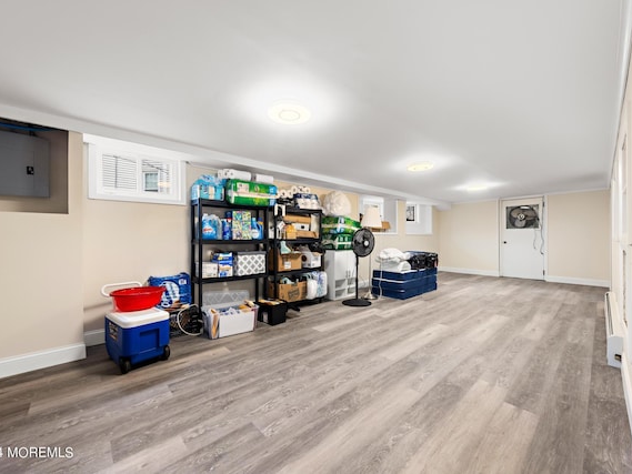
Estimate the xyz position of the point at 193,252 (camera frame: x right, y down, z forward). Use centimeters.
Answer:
(-159, 20, 363)

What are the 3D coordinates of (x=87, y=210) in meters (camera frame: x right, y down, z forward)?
(-2.39, -0.28, 2.92)

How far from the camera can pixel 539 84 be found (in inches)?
78.2

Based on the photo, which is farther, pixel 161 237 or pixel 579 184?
pixel 579 184

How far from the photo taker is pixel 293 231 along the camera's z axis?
4.34 meters

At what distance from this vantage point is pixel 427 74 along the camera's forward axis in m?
1.86

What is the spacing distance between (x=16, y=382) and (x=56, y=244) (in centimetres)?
109

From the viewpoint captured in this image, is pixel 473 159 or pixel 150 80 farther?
pixel 473 159

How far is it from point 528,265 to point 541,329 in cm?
459

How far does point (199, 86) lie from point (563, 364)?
12.2 feet

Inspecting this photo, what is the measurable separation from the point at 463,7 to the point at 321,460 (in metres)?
2.30

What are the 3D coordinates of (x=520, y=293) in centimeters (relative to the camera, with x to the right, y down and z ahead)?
(388, 108, 525)

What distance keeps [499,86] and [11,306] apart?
13.6 ft

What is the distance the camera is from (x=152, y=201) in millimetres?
3322

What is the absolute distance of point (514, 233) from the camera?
7.22 metres

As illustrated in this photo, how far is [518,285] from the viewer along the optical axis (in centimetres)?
605

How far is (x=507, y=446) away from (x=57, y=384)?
3018mm

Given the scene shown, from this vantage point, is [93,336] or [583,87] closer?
[583,87]

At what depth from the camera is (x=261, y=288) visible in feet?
14.2

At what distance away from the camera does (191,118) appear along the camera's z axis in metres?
2.52

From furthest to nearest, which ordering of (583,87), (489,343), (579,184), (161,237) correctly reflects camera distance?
(579,184) > (161,237) > (489,343) > (583,87)

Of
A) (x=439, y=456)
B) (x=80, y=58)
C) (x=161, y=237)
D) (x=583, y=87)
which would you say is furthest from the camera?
(x=161, y=237)

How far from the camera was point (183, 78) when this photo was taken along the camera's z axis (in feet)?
6.28
